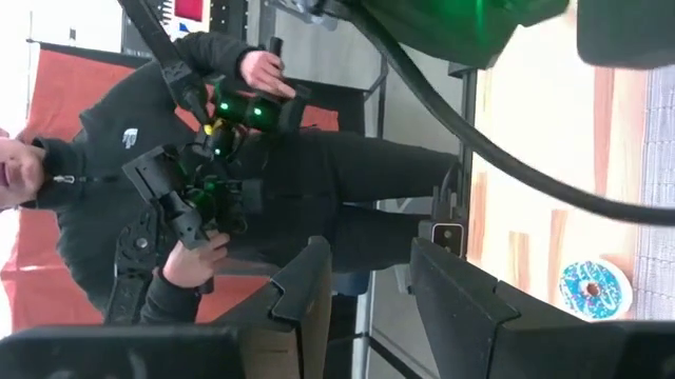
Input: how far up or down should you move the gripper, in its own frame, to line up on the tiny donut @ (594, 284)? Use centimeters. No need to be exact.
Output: The gripper should go 11 centimeters down.
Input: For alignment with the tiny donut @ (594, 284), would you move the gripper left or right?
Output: right
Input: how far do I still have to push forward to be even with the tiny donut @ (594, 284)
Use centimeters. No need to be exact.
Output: 13 centimeters or so.
